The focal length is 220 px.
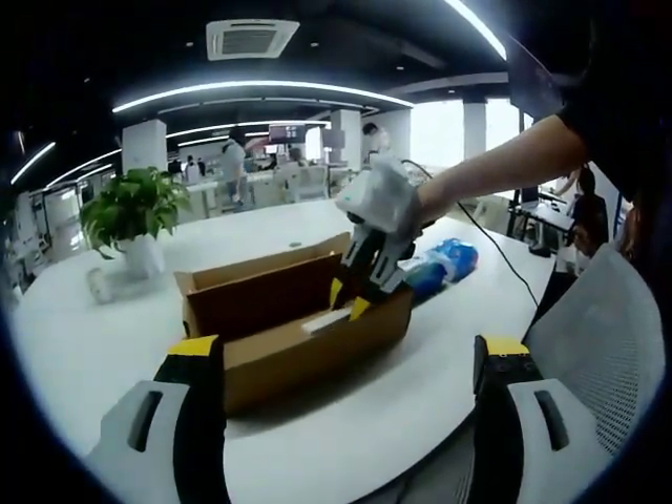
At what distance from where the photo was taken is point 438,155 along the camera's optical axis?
16.465 feet

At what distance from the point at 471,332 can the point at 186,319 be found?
0.419 meters

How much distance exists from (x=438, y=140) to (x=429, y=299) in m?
5.731

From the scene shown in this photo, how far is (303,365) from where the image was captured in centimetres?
21.2

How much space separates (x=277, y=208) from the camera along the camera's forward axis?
1.110 m

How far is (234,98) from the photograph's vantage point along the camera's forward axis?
157.64 inches

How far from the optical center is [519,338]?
0.266m

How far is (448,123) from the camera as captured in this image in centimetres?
453.0

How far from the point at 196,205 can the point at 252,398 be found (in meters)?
3.226

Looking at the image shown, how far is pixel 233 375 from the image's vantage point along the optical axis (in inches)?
6.44

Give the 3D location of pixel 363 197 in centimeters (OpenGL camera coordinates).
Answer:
(1.8, 4.5, -21.7)

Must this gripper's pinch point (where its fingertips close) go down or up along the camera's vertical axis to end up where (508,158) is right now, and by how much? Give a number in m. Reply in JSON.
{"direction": "up", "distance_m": 0.155}

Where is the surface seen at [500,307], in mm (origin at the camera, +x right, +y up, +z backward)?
(308, -126, -352)

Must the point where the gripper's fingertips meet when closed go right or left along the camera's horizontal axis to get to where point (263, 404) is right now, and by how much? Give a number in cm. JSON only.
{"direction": "left", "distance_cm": 9.5}

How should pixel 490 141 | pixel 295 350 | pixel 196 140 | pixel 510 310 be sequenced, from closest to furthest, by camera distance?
pixel 295 350, pixel 510 310, pixel 490 141, pixel 196 140

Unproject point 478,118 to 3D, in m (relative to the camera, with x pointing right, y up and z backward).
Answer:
(3.059, 2.896, -3.861)

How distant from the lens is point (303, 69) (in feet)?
11.133

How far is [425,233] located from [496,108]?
198.40 inches

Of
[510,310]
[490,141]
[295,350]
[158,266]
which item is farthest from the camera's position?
[490,141]

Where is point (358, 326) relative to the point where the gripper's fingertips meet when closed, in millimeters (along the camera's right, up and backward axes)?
(17, -42, -115)

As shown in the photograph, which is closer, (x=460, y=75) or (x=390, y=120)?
(x=460, y=75)

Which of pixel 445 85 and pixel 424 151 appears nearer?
pixel 445 85

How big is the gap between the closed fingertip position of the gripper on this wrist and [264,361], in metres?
0.111

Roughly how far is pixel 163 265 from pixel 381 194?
654 mm

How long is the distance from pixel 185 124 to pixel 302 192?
190.73 inches

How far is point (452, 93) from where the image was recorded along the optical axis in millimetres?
4131

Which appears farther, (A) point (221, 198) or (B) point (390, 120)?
(B) point (390, 120)
